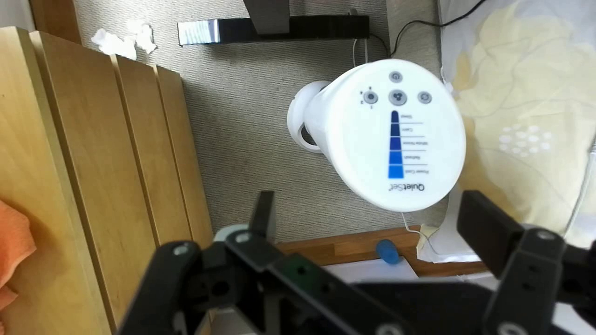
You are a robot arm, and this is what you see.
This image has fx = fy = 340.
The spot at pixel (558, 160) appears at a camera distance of 0.627 m.
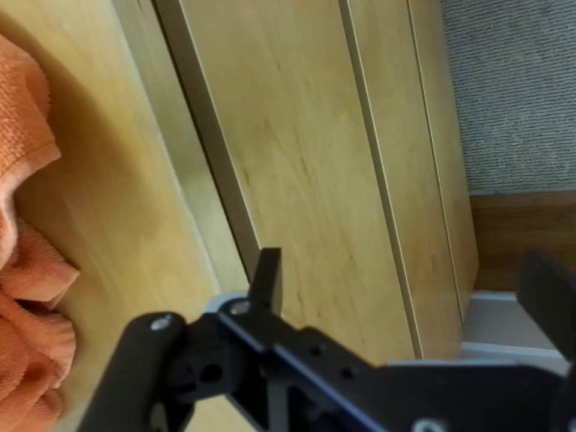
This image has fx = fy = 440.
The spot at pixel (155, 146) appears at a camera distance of 0.208 m.
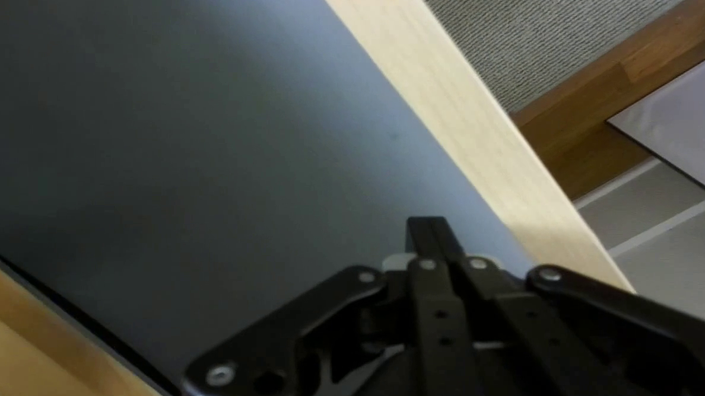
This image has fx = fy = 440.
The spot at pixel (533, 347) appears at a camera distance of 0.087 m.
